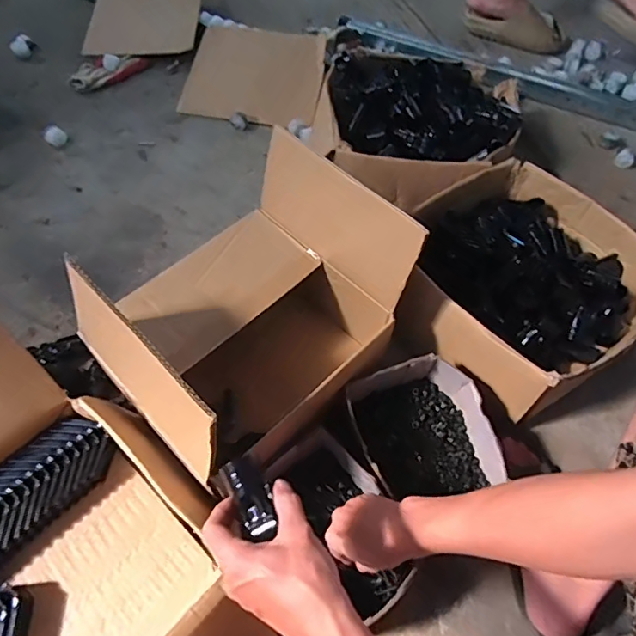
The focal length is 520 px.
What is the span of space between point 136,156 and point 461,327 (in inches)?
28.74

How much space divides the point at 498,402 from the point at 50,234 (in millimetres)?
807

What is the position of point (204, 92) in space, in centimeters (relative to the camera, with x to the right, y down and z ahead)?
(-24.3, -48.1, 110.6)

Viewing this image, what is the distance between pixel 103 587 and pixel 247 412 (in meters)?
0.264

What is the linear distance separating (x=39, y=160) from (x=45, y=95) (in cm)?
19.8

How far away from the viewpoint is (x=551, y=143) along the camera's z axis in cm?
108.8

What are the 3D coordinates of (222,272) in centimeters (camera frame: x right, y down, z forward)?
(-13.5, -6.3, 72.8)

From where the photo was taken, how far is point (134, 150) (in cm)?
104.3

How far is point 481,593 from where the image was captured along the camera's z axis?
2.090 ft

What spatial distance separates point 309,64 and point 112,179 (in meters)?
0.486

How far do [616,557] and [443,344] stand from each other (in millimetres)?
392

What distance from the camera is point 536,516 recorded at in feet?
1.311

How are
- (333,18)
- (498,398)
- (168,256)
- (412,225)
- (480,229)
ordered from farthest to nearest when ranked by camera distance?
(333,18), (168,256), (480,229), (498,398), (412,225)

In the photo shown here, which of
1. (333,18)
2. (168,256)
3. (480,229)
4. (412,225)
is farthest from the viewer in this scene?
(333,18)

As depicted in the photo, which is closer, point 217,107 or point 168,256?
point 168,256

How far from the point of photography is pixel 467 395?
2.280 ft

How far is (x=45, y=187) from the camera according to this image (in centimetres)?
98.2

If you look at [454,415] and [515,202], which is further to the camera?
[515,202]

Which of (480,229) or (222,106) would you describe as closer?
(480,229)

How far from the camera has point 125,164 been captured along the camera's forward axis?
1021 millimetres

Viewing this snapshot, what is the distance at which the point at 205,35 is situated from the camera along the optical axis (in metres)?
1.157

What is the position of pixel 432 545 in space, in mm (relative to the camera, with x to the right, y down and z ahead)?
(106, 211, 480)

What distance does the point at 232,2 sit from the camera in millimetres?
1364
